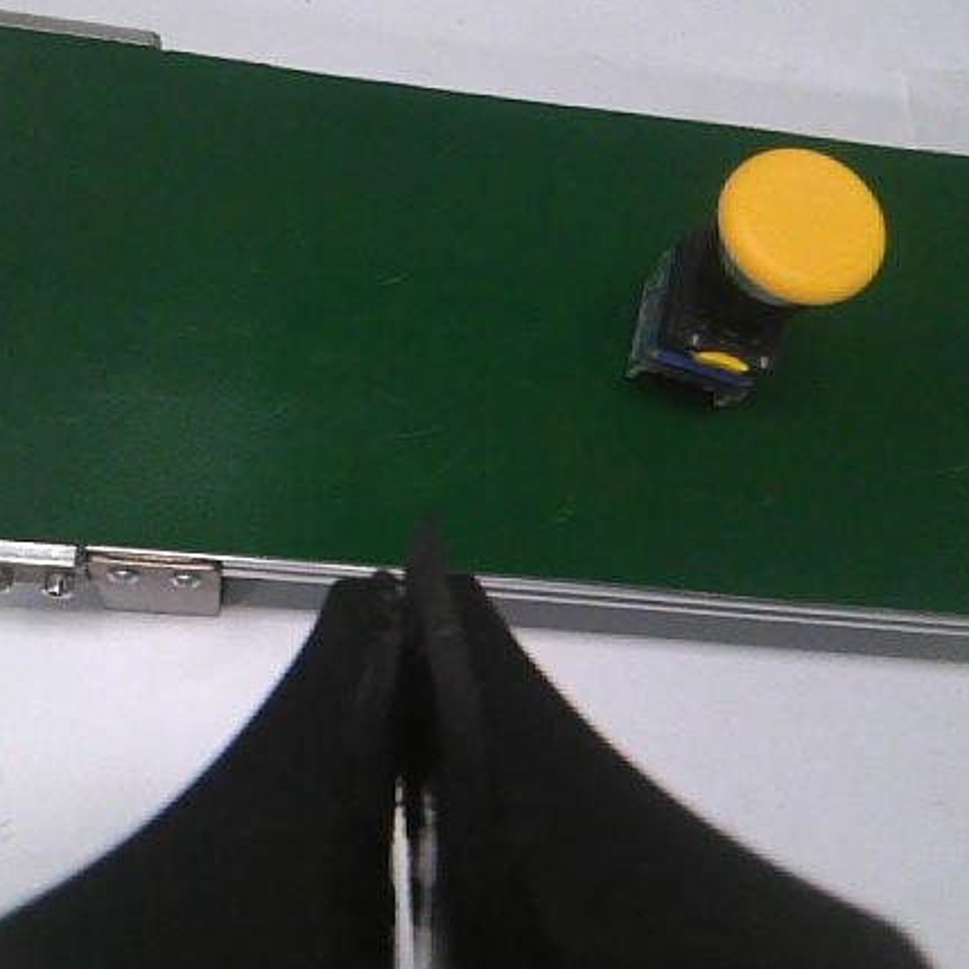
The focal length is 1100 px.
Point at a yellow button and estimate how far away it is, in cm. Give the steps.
Location: (798, 220)
Edges: (719, 225), (884, 225)
Size in the image = 884 − 719 = 165 px
Real size ≈ 3.5 cm
Distance = focal length × real size / size in the image = 1100 × 3.5 / 165 = 23.3 cm
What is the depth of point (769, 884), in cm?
6.2
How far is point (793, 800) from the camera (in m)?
0.345
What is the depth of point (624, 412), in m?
0.308
